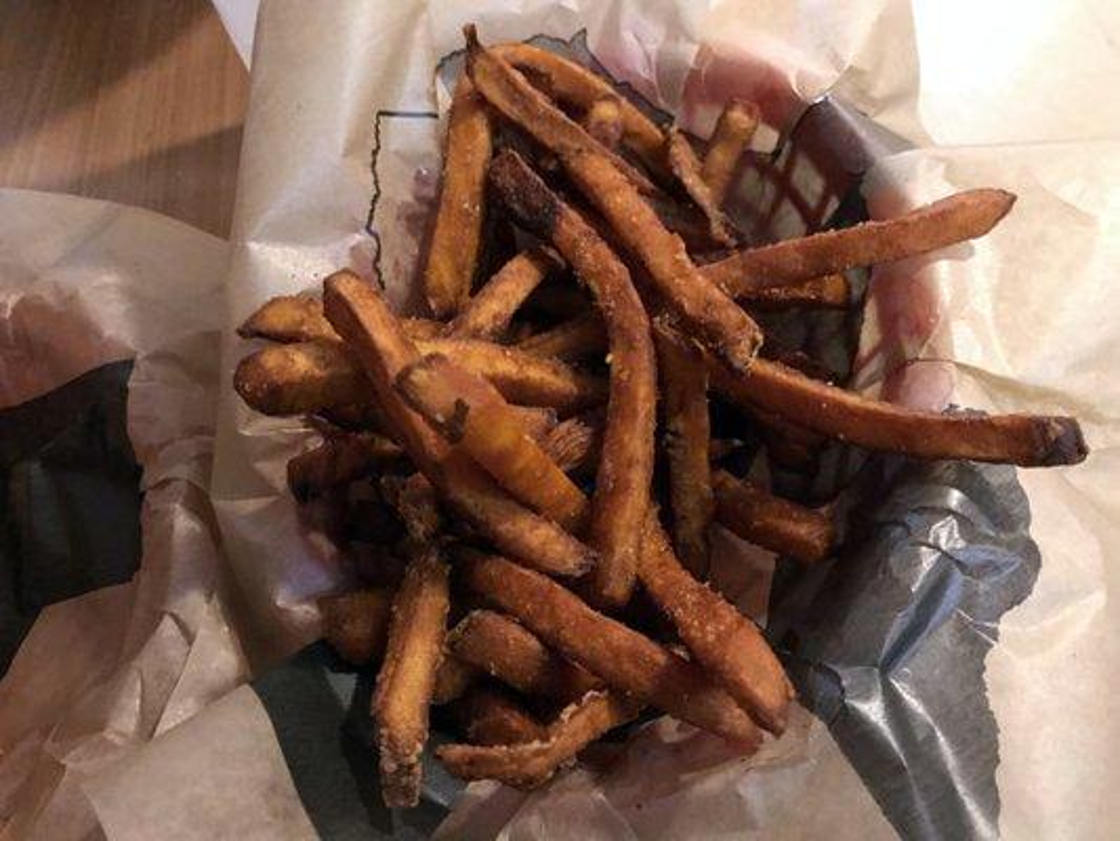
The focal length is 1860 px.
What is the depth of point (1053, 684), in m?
0.356
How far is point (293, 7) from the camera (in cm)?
42.6
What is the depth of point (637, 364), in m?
0.365
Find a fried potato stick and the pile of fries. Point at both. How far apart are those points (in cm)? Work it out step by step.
Fried potato stick: pixel (625, 375), depth ≈ 36.5 cm
Pile of fries: pixel (576, 425), depth ≈ 37.8 cm
Gap in the image plane ≈ 1.4 cm
Depth gap = 37.8 - 36.5 = 1.3 cm
Total distance = √(gap in the image plane² + depth gap²) = √(1.4² + 1.3²) = 1.9 cm
